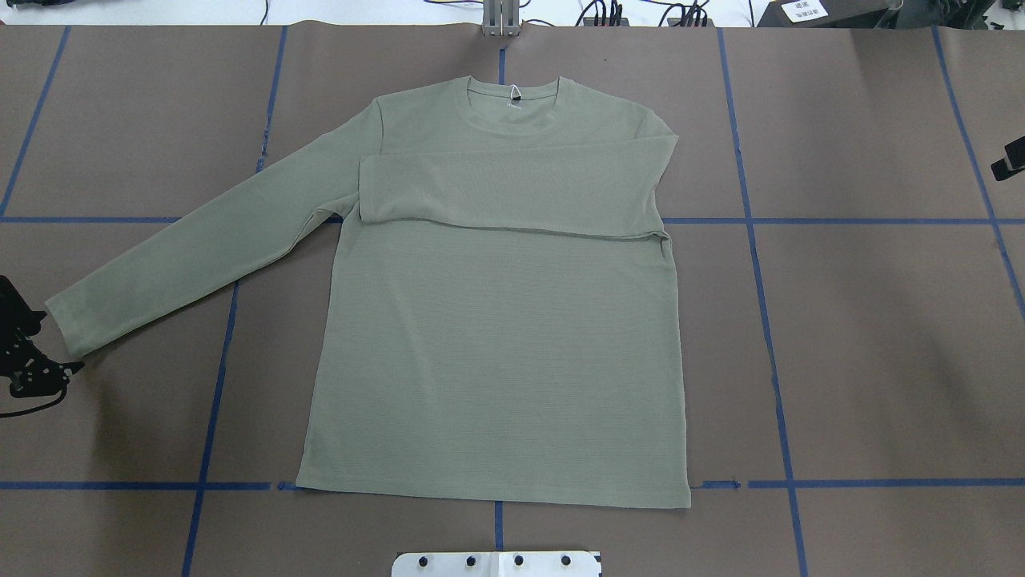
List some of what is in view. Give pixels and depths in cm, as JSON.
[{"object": "aluminium frame post", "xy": [500, 18], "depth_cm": 98.9}]
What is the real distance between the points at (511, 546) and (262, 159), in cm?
72.1
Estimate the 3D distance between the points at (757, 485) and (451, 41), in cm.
88.7
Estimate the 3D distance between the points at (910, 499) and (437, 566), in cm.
63.9
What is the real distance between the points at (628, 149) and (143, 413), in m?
0.834
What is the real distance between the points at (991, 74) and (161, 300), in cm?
146.9
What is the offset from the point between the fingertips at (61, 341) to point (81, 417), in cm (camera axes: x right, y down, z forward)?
3.4, 10.6, -0.7
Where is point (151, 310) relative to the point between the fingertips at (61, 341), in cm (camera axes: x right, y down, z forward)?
10.4, -4.3, 3.7
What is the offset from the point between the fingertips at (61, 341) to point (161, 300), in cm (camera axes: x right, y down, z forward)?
11.2, -5.8, 4.8
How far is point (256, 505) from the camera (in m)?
0.743
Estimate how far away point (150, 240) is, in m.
0.878
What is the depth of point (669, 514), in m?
0.744
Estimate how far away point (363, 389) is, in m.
0.800
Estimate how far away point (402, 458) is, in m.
0.766
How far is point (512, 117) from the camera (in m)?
0.965
